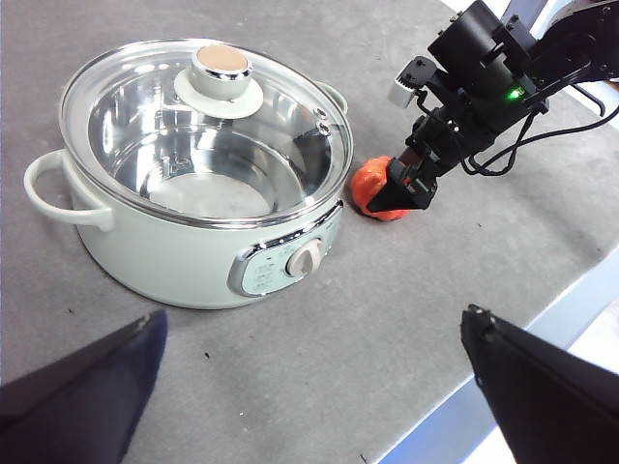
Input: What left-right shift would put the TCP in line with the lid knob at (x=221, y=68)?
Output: left by 0.07 m
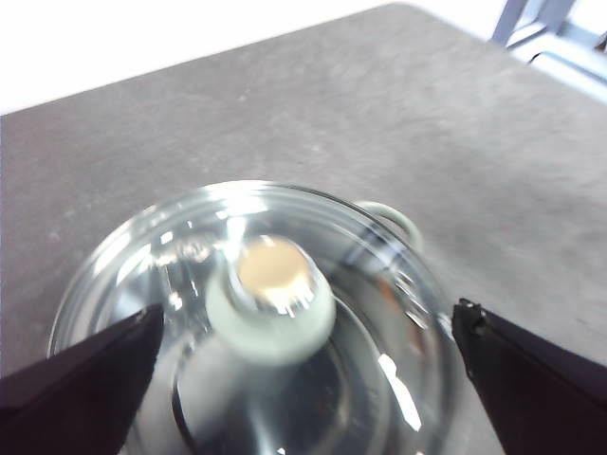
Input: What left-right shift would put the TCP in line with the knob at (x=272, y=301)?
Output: left by 0.02 m
